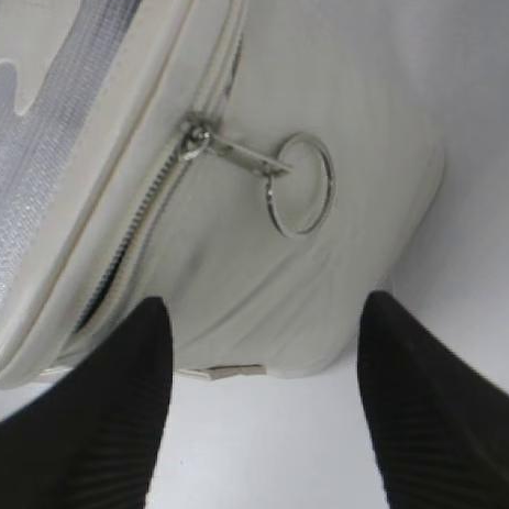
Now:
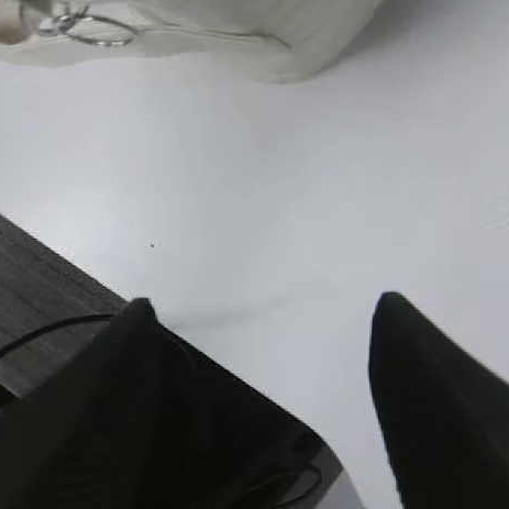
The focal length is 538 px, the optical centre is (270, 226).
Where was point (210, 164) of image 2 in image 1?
hidden
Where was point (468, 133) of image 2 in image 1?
hidden
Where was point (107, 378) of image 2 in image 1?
on the gripper
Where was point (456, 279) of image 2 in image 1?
out of view
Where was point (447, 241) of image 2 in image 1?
out of view
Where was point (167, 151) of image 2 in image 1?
hidden
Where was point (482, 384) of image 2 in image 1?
on the gripper
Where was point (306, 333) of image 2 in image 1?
out of view
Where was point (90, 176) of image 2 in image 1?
hidden
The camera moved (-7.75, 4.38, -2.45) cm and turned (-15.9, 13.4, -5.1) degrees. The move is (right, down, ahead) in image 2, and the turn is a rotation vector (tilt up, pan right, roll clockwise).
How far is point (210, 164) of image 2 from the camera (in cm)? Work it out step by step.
Match in image 1: hidden, so can't triangulate
Depth ≈ 24.5 cm
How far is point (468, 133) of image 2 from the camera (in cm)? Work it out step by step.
Match in image 1: hidden, so can't triangulate
Depth ≈ 20.3 cm
